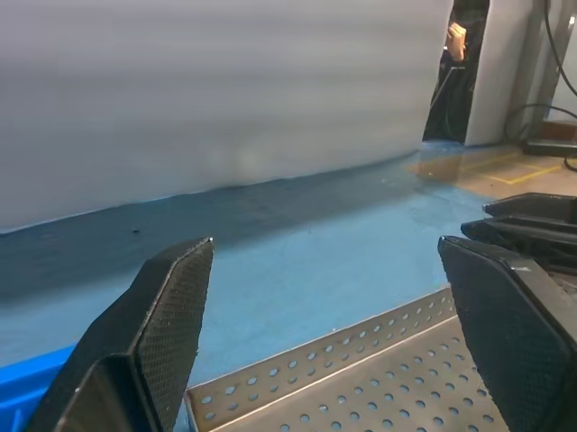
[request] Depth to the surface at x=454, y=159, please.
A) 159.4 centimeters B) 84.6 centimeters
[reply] B) 84.6 centimeters
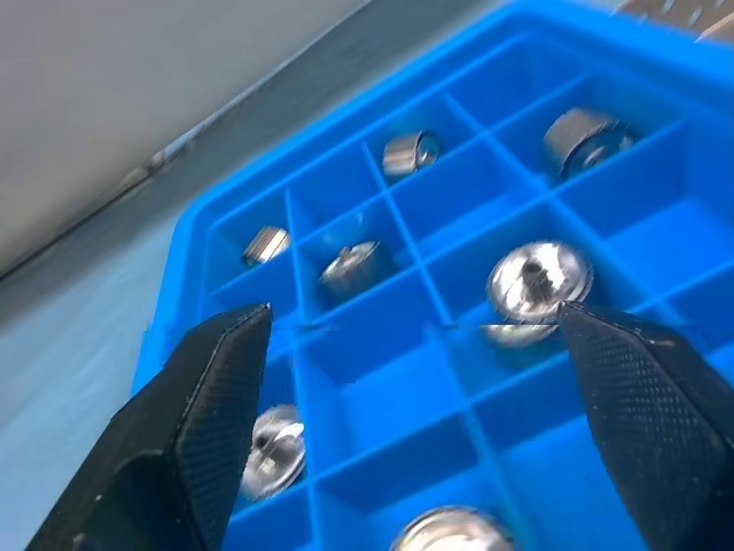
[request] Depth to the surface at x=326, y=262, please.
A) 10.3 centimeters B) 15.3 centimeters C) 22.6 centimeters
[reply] C) 22.6 centimeters
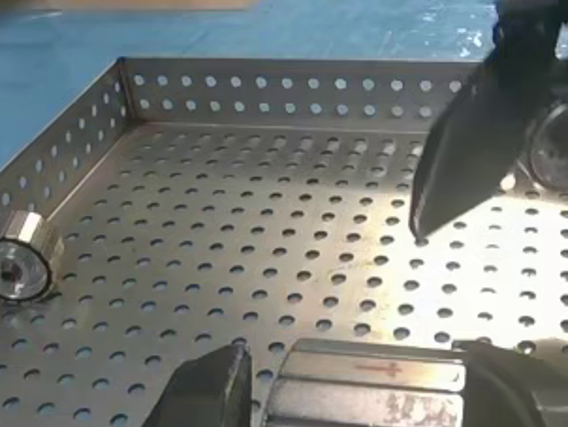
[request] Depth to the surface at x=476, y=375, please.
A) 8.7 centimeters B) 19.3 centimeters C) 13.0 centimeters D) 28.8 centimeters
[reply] A) 8.7 centimeters
